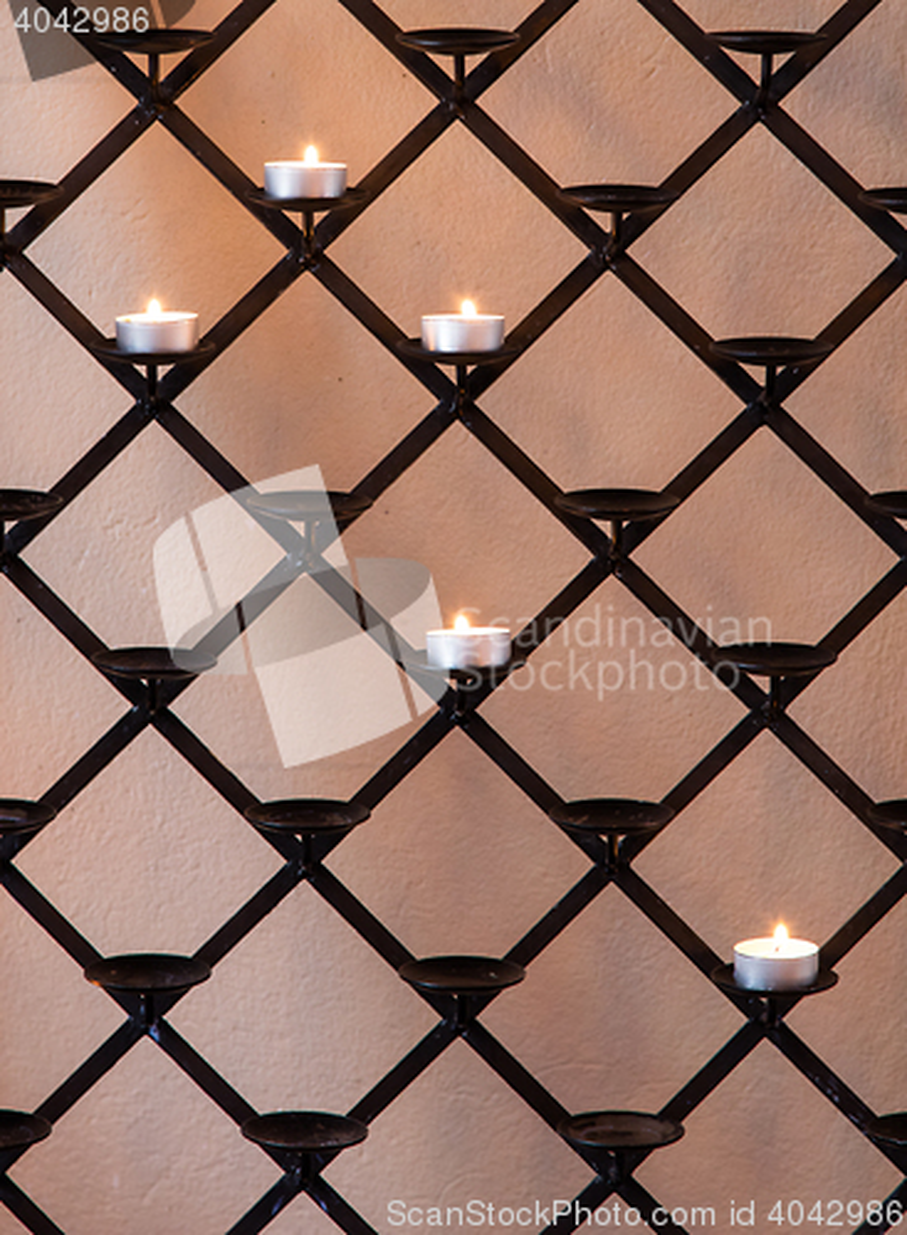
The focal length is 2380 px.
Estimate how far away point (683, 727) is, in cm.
129.8
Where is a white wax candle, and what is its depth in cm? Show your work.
Pixel: (468, 645)
Endpoints: (426, 648), (507, 645)
Apparent size = sqrt((507 - 426)^2 + (648 - 645)^2) = 81 px
Physical size ≈ 3.9 cm
Depth = focal length * physical size / apparent size = 2380 * 3.9 / 81 = 114.6 cm
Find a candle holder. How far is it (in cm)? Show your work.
Pixel: (310, 512)
Endpoints: (245, 505), (369, 510)
Apparent size = sqrt((369 - 245)^2 + (510 - 505)^2) = 124 px
Physical size ≈ 6.0 cm
Depth = focal length * physical size / apparent size = 2380 * 6.0 / 124 = 115.2 cm
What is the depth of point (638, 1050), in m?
1.315
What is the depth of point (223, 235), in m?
1.269
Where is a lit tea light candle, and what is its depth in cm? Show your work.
Pixel: (305, 179)
Endpoints: (265, 179), (344, 176)
Apparent size = sqrt((344 - 265)^2 + (179 - 176)^2) = 79 px
Physical size ≈ 3.7 cm
Depth = focal length * physical size / apparent size = 2380 * 3.7 / 79 = 111.5 cm
